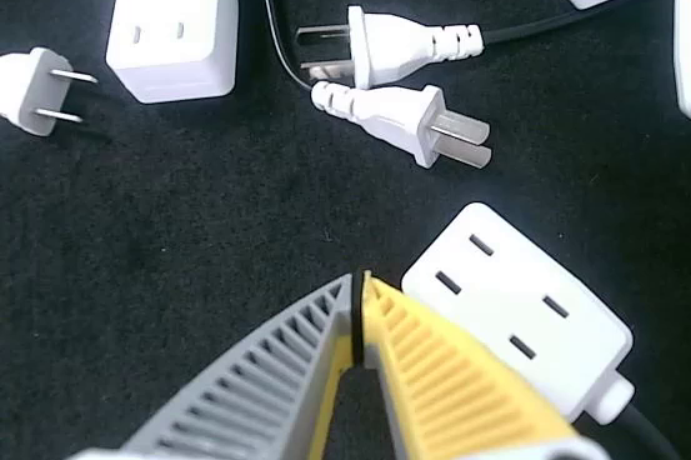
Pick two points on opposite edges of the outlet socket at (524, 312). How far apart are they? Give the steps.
Physical size ≈ 5.6 cm
Endpoints: (435, 240), (629, 397)
Size in the image = √((629 - 435)² + (397 - 240)²) = 250 px
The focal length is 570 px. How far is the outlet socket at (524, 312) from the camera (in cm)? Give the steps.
Depth = focal length · physical size / size in the image = 570 · 5.6 / 250 = 12.8 cm
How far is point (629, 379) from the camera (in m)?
0.144
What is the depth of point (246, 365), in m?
0.096
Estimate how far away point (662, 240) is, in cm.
15.2
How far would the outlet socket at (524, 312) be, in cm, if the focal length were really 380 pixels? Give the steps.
Depth = focal length · physical size / size in the image = 380 · 5.6 / 250 = 8.5 cm
